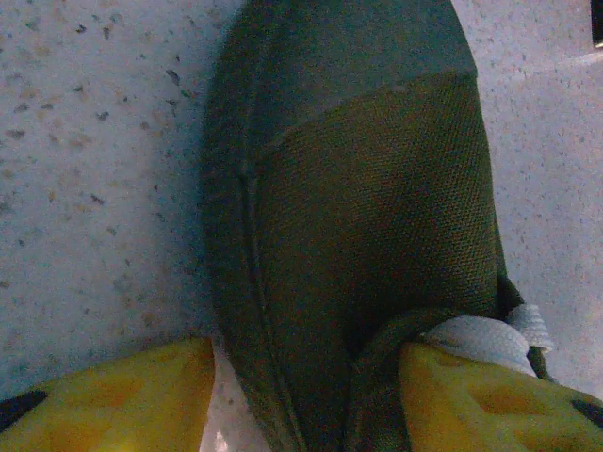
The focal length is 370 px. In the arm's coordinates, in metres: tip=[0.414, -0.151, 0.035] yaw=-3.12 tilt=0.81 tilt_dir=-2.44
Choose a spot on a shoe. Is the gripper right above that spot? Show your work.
Shoe: pixel (368, 217)
Where the gripper would land: (306, 360)
Offset right in the image ≈ 0.014 m
Offset up in the image ≈ 0.036 m
Image right, in the arm's axes = (cos(yaw), sin(yaw)) = (cos(-3.12), sin(-3.12)) = (-1.000, -0.022)
Image up, in the arm's axes = (-sin(yaw), cos(yaw)) = (0.022, -1.000)
Move = offset right × image right + offset up × image up = 0.014 × (-1.000, -0.022) + 0.036 × (0.022, -1.000) = (-0.013, -0.036) m
Goal = tip + move = (0.414, -0.151) + (-0.013, -0.036) = (0.401, -0.187) m
Length of the move = √((-0.013)² + (-0.036)²) = 0.038 m
Lined up (within 0.02 m)? 0.038 ≥ 0.02, so no
